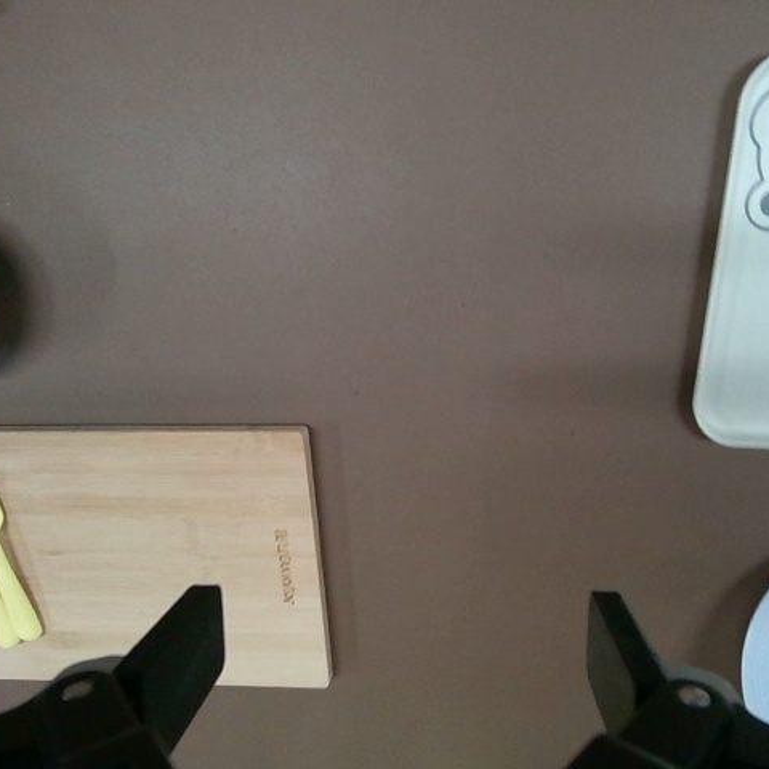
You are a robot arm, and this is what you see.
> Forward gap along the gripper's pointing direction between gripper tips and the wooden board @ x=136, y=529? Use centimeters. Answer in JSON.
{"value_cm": 33.3}
